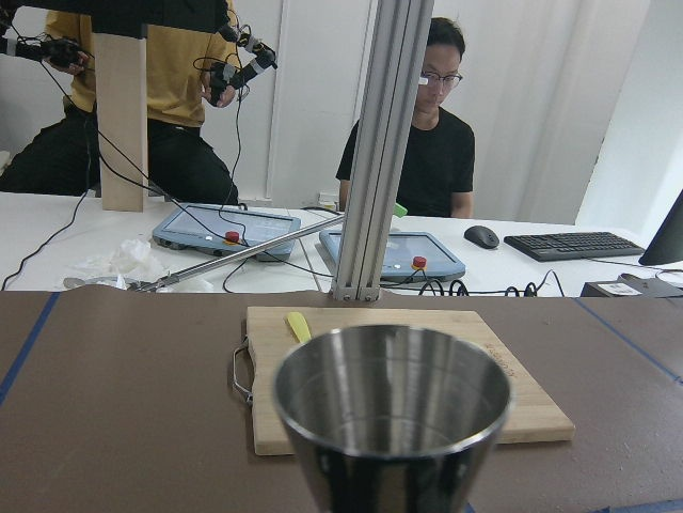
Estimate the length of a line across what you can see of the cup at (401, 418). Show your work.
True size ≈ 5.0 cm
Endpoints: (280, 418), (506, 418)
Apparent size = 506 − 280 = 226 px
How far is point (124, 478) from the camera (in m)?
0.400
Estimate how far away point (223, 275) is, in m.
0.966
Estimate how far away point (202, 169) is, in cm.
144.5
